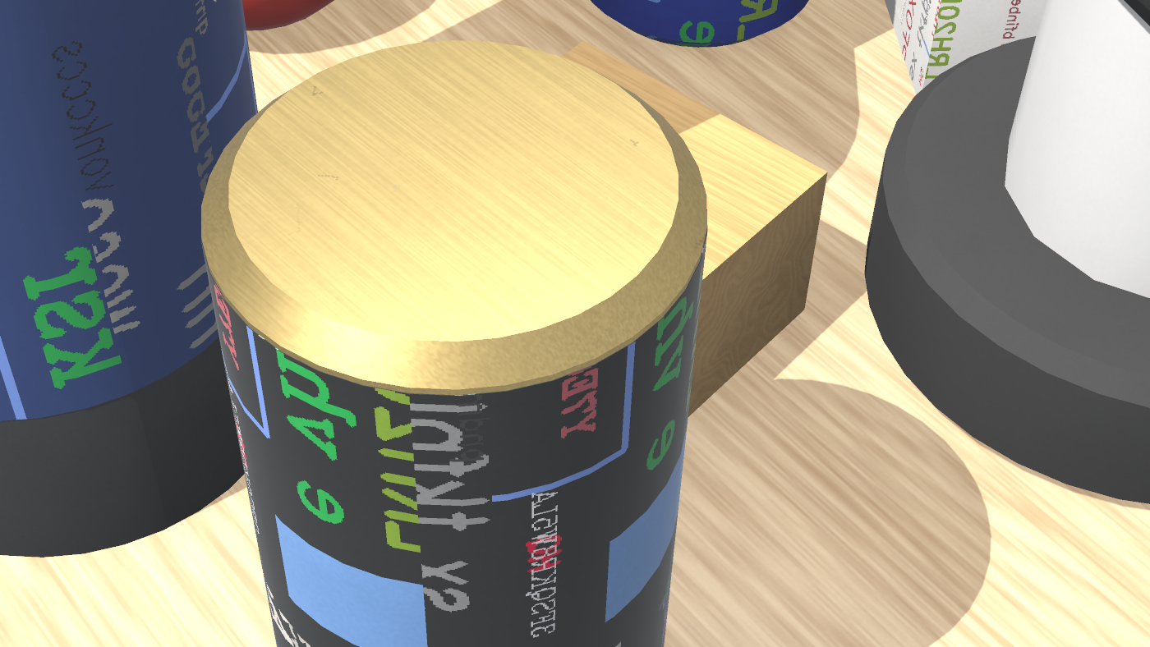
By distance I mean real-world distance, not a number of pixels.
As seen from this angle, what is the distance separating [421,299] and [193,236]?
9.9 cm

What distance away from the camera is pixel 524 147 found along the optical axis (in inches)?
9.02

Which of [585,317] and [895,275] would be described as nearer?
[585,317]

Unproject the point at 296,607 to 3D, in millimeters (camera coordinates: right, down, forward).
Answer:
(-41, 42, 256)

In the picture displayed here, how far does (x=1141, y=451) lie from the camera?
33.0cm

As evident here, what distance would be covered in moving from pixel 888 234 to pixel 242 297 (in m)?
0.179

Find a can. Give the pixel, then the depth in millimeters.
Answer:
(460,348), 205 millimeters

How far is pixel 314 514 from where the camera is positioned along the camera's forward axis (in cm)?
23.2

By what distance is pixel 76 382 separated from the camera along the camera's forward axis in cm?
29.9

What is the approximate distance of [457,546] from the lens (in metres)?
0.227

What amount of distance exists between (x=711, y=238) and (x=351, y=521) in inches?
5.10

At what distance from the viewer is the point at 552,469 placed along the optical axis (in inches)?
8.66

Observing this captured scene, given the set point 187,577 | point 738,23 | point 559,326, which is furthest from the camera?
point 738,23

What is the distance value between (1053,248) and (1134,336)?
0.026 metres

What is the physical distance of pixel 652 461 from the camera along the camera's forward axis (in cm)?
23.6

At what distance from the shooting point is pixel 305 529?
0.236 meters

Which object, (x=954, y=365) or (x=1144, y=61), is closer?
(x=1144, y=61)

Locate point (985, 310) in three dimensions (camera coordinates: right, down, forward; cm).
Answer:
(7.9, -0.2, 33.4)
